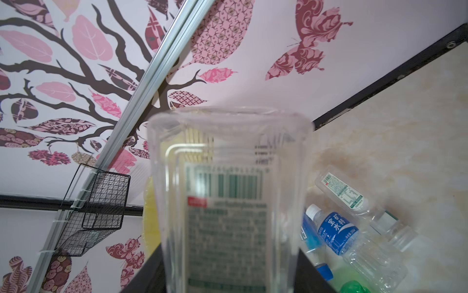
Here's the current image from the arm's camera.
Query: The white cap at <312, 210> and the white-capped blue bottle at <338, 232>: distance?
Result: 0.064 metres.
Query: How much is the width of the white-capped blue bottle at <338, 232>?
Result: 0.059 metres.
